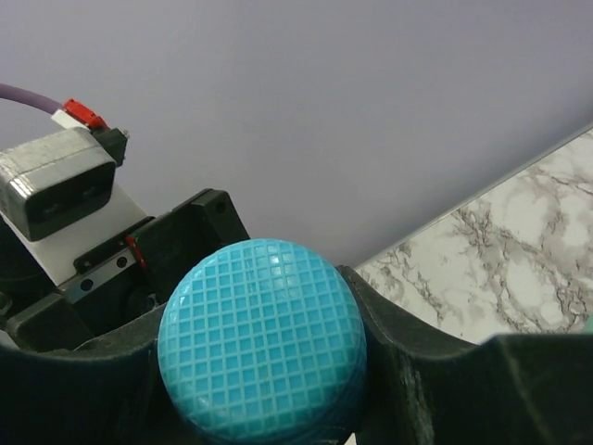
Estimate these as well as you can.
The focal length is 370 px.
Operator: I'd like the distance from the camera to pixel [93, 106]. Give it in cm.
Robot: Depth: 52.4 cm.
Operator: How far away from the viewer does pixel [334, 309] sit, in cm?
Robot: 8.0 cm, roughly.
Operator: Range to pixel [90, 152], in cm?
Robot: Looks like 15.9 cm.
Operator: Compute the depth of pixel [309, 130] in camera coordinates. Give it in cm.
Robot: Roughly 59.0 cm.
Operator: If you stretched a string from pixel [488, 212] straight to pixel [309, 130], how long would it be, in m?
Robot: Best guess: 0.336 m.
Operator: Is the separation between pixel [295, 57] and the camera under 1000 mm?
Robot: yes
